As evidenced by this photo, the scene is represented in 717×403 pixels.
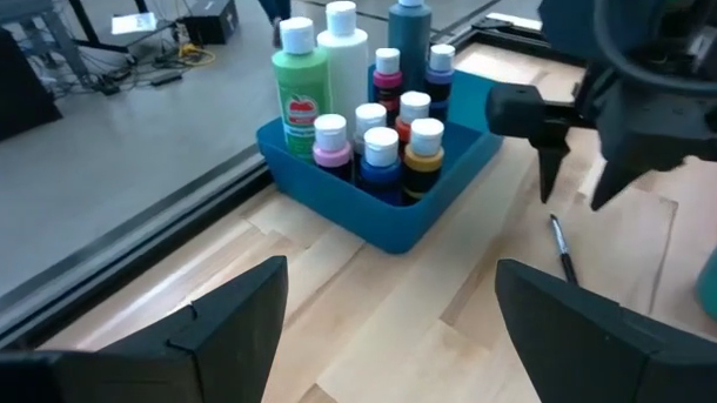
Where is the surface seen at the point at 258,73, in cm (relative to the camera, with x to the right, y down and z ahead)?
(-67.8, -86.2, 257.1)

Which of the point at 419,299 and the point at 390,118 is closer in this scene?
the point at 419,299

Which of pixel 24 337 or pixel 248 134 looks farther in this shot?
pixel 248 134

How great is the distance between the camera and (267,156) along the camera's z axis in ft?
1.229

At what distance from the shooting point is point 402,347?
0.918ft

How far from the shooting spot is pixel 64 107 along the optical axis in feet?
7.454

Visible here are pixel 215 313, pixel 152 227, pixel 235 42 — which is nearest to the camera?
pixel 215 313

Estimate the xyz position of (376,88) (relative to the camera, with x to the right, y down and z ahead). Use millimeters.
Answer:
(21, -132, 449)

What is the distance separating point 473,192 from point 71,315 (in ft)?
1.248

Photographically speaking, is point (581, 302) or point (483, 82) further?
point (483, 82)

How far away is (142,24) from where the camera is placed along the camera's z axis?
9.303ft

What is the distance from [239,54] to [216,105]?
747 mm

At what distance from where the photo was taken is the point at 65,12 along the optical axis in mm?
2637

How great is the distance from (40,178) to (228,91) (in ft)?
3.577

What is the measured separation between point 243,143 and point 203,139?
228 mm

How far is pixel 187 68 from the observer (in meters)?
2.649

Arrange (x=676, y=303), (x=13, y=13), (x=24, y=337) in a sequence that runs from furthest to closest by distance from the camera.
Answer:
(x=13, y=13)
(x=676, y=303)
(x=24, y=337)

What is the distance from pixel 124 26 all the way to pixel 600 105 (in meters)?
3.404

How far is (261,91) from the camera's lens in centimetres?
238.5

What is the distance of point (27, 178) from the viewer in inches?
70.42

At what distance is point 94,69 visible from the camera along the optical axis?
8.320ft

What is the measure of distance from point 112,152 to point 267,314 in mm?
2239

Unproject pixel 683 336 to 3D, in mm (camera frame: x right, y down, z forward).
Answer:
(54, 23, 63)
